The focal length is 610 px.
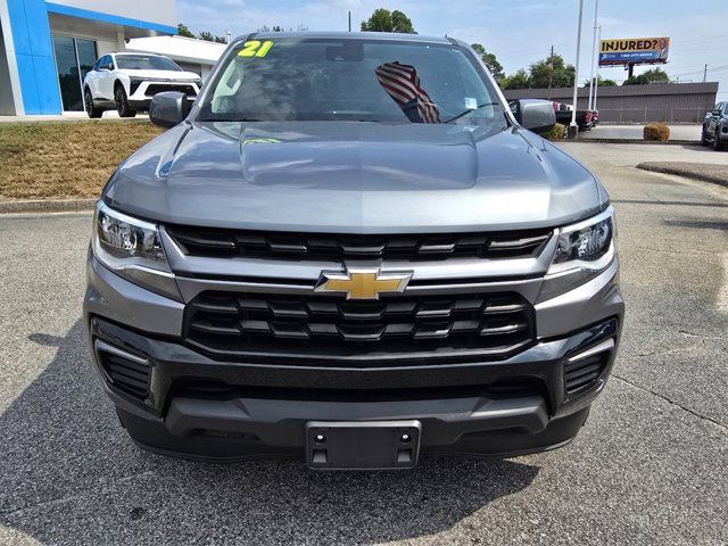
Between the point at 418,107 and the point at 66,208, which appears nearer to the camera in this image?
the point at 418,107

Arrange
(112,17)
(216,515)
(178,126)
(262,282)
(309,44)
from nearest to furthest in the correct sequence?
1. (262,282)
2. (216,515)
3. (178,126)
4. (309,44)
5. (112,17)

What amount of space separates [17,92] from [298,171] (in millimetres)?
21912

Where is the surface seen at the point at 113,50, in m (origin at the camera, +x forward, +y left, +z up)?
(25.88, 10.62, 9.41)

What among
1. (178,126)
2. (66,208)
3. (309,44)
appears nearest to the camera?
(178,126)

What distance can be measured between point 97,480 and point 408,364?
149cm

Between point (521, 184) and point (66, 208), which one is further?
point (66, 208)

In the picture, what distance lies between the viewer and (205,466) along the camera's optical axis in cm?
257

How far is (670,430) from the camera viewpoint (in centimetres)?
290

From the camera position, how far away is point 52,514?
2.27m

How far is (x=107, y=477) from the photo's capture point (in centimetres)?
250

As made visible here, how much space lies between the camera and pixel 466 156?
7.32ft

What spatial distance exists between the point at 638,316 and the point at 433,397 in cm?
318

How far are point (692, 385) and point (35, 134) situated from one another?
11.3 m

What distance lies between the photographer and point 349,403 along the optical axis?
183 centimetres

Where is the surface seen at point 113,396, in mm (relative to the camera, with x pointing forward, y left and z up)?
(2027, 832, -409)

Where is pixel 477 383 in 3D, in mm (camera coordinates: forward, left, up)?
(1878, -348, -341)

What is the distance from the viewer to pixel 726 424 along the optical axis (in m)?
2.95

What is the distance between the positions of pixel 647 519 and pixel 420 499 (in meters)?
0.85

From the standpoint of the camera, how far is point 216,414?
184 centimetres

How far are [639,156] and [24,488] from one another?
767 inches

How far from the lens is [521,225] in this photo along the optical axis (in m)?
1.86

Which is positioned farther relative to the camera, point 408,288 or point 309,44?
point 309,44
